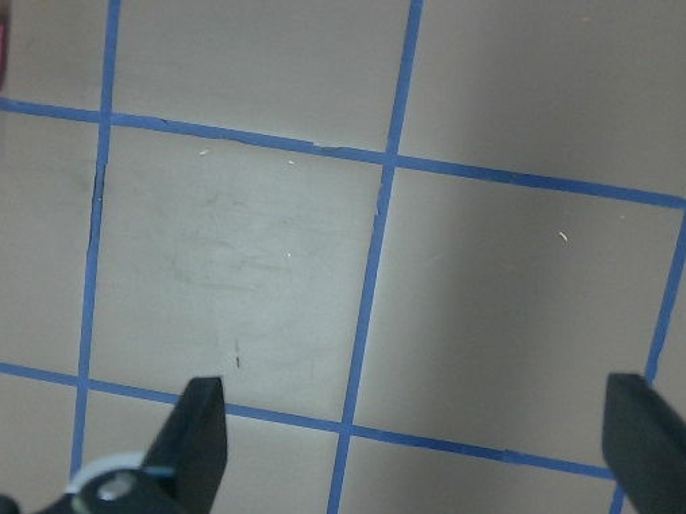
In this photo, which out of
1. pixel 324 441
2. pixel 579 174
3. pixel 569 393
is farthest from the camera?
pixel 324 441

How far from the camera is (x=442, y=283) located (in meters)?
0.517

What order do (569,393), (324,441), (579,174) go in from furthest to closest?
(324,441) → (569,393) → (579,174)

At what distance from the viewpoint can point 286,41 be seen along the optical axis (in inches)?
19.51

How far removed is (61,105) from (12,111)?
44 millimetres

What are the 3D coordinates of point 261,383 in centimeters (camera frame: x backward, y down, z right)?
(-55.4, 11.0, -7.0)

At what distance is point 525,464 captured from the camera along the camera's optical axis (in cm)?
53.9

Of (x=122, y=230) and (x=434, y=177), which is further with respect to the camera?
(x=122, y=230)

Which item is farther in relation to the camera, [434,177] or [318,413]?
[318,413]

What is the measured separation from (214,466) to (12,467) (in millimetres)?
561

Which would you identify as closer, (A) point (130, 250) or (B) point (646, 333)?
(B) point (646, 333)

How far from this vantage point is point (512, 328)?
51.7 centimetres

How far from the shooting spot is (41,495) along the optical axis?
60.3 cm

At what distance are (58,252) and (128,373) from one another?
0.121 metres

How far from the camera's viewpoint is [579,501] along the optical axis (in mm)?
538

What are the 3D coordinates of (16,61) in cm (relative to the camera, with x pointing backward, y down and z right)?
(-52.6, -16.2, -27.0)

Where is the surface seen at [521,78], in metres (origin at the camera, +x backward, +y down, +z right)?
(-0.479, -0.138, 0.138)

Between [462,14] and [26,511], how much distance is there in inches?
23.22

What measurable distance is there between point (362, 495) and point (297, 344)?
0.148 meters

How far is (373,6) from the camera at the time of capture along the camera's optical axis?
482 millimetres

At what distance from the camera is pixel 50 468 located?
596 mm

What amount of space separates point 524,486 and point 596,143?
0.294m

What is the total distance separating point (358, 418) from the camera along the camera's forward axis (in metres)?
0.549
